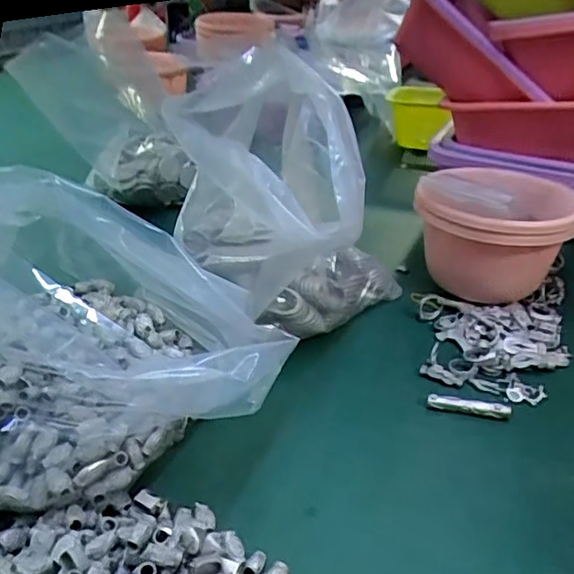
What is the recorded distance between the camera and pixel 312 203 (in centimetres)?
43.0

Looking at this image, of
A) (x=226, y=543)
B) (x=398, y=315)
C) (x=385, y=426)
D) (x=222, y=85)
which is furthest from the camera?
(x=222, y=85)

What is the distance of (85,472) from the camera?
0.352 m

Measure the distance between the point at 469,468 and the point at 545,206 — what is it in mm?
295

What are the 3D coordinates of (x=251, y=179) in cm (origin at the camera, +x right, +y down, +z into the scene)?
(-2.5, -7.7, 41.4)

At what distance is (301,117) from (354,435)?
25.0 centimetres

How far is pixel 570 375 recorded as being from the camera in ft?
1.580

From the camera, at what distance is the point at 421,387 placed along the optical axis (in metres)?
0.469

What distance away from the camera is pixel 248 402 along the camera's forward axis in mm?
372

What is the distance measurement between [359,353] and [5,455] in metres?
0.287

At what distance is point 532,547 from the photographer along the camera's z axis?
0.348 meters

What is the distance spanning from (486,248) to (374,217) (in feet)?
0.708

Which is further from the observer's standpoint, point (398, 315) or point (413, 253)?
point (413, 253)

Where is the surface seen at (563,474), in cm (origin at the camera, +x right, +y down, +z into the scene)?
(18.5, 12.6, 38.9)

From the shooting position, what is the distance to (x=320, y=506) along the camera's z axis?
14.70 inches

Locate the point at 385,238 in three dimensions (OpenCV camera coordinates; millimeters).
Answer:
(110, -55, 651)

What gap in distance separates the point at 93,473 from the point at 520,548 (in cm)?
26.1

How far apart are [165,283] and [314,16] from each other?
120.4cm

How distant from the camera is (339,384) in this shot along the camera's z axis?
1.565 feet

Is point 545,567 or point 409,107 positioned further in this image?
point 409,107

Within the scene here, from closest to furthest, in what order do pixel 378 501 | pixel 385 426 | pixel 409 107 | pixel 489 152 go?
pixel 378 501 < pixel 385 426 < pixel 489 152 < pixel 409 107

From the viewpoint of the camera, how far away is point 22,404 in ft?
1.186

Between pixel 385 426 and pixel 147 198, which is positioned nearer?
pixel 385 426
